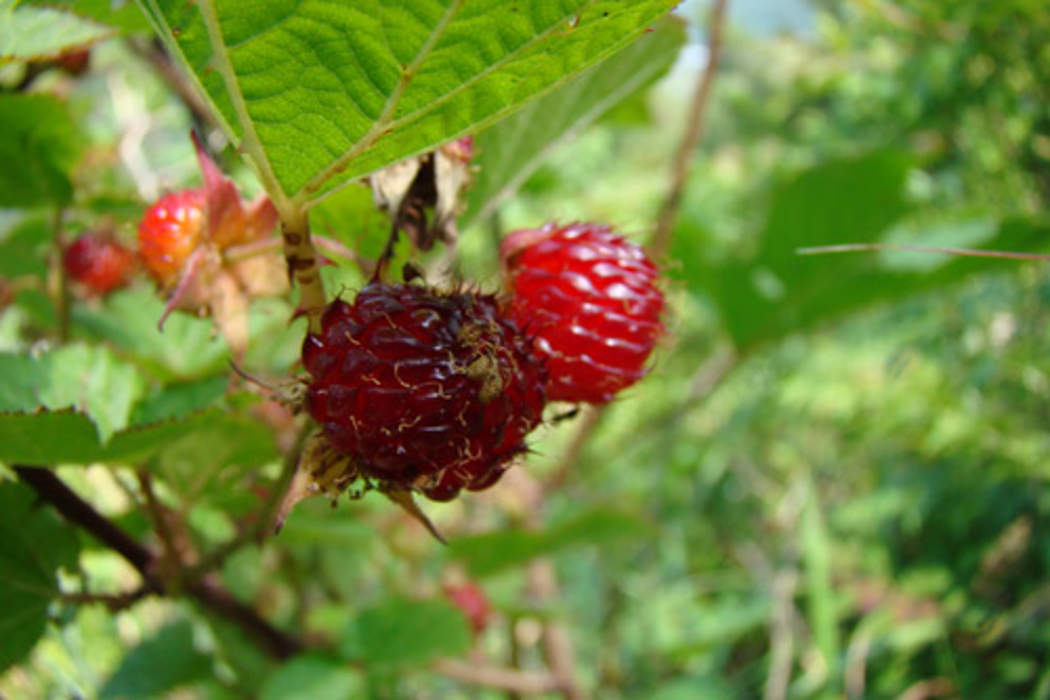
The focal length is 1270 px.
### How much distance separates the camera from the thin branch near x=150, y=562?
0.110m

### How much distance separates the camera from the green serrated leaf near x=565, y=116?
0.105m

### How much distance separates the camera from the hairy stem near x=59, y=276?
0.118m

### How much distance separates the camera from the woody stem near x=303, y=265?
0.086m

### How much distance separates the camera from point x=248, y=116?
0.079m

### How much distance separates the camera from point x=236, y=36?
0.075m

